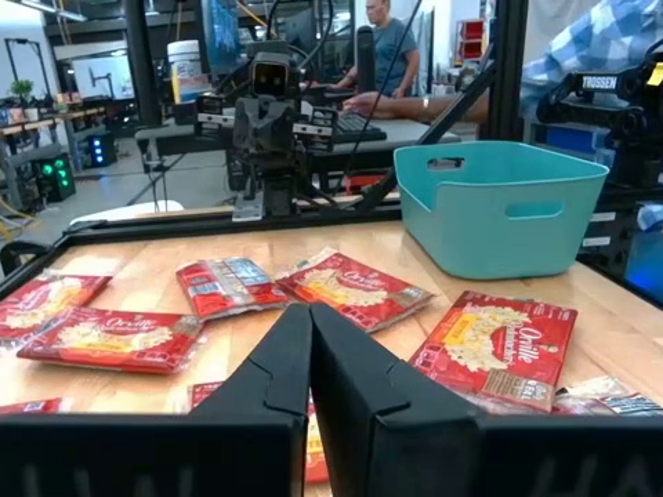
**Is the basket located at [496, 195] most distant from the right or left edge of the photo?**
Left

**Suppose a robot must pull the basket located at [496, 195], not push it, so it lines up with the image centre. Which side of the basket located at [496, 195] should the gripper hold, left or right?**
Left

